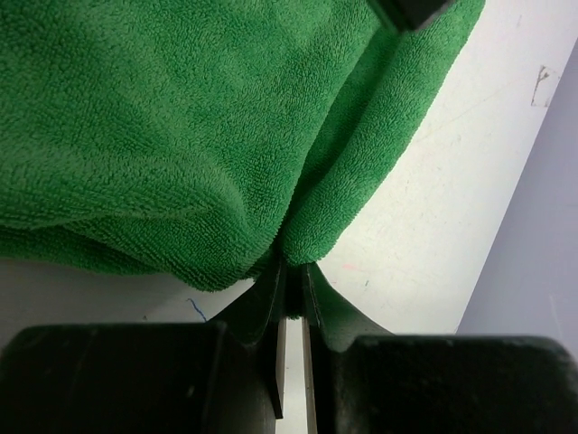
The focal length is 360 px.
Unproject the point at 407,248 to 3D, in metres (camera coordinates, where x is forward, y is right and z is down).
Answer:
(0.289, 0.091, 0.021)

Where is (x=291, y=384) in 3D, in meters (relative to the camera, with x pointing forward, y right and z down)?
(0.228, -0.003, 0.104)

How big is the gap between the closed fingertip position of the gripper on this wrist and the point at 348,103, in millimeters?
73

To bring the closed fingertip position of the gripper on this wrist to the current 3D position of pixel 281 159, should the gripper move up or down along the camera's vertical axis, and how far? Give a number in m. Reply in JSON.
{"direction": "up", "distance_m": 0.042}

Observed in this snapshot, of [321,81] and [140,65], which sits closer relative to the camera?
[140,65]

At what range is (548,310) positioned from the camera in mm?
478

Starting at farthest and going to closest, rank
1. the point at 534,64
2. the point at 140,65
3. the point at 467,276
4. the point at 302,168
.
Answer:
the point at 467,276
the point at 534,64
the point at 302,168
the point at 140,65

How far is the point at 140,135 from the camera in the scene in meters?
0.100

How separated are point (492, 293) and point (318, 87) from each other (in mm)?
499

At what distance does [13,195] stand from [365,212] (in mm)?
182

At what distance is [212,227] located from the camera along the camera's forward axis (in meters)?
0.122

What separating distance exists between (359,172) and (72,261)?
105 millimetres

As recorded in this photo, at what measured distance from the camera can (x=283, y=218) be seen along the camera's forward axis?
0.146 m

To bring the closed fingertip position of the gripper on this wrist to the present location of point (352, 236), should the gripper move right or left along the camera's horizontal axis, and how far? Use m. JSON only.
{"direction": "right", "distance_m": 0.037}

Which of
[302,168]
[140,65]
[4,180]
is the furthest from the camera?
[302,168]

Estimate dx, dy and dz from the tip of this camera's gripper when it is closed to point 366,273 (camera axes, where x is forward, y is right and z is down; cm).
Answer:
(10.2, 5.1, 1.8)

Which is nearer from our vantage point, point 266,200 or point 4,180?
point 4,180

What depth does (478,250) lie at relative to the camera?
1.461ft

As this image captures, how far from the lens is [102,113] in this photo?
3.64 inches

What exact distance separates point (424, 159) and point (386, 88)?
0.435 ft

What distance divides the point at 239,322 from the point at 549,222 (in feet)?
1.818

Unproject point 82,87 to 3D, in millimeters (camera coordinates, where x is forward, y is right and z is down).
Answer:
(88, -54, -34)

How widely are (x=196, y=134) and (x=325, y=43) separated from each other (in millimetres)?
63

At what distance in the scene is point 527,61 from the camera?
364mm

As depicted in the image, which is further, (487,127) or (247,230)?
(487,127)

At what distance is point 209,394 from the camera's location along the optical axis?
0.106 feet

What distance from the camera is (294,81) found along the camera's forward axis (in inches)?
5.33
